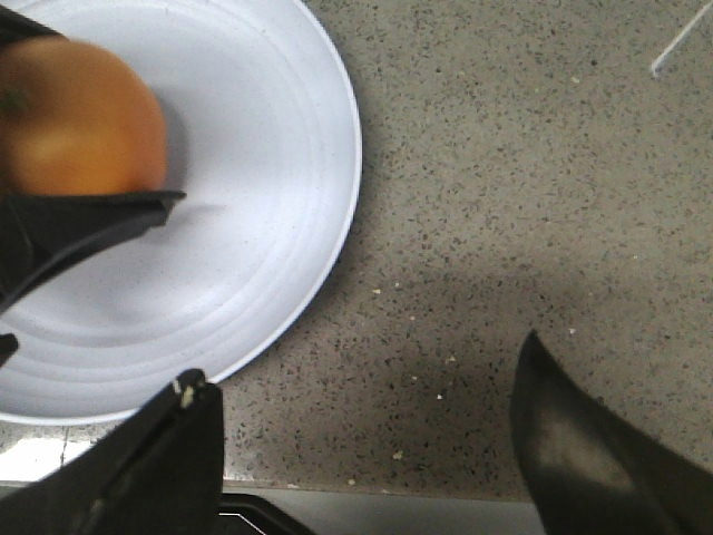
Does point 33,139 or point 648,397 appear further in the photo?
point 648,397

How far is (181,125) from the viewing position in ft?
0.890

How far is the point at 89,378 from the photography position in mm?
230

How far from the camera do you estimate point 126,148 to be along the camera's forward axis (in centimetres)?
20.4

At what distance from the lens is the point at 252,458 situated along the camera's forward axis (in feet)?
0.773

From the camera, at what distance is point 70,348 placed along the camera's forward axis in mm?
239

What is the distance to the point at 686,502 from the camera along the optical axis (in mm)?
65

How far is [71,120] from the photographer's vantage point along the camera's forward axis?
0.631 ft

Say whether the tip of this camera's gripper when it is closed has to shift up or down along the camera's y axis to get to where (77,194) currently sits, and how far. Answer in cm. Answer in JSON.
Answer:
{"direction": "up", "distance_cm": 5.2}

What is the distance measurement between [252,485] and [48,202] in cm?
13.9

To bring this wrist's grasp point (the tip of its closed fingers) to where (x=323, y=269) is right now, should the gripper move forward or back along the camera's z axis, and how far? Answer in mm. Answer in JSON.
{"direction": "forward", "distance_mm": 109}

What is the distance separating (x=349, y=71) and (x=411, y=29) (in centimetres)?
4.2

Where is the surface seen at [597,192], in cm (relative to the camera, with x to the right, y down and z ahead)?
(12.1, -3.1, 27.3)

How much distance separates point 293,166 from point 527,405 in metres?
0.183

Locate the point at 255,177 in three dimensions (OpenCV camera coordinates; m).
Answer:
(-0.047, -0.037, 0.264)

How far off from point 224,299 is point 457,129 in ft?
0.465

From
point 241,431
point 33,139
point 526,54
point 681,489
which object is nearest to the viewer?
point 681,489

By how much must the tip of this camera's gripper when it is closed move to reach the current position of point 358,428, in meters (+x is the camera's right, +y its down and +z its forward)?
(-0.001, 0.044, 0.124)

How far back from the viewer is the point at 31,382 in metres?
0.226

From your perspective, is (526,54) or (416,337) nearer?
(416,337)

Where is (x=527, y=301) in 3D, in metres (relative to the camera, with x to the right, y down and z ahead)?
(0.082, 0.022, 0.258)

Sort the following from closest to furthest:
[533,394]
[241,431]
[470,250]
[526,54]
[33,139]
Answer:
[533,394] → [33,139] → [241,431] → [470,250] → [526,54]

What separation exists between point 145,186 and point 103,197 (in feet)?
0.103

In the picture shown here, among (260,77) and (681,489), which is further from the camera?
(260,77)

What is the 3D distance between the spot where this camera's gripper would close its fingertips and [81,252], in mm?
122

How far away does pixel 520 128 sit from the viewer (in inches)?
11.02

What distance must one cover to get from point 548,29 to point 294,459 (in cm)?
25.2
